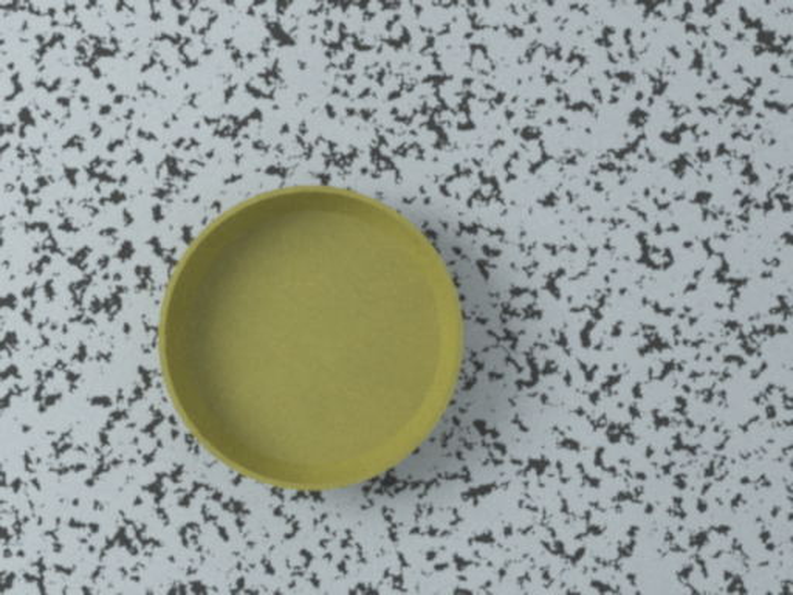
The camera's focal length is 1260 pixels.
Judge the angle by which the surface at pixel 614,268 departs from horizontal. 0°
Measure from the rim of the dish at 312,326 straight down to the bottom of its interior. 2 cm
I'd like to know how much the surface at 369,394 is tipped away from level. 0°
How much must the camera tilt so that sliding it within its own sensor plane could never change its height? 2°
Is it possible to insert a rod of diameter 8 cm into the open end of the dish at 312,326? yes
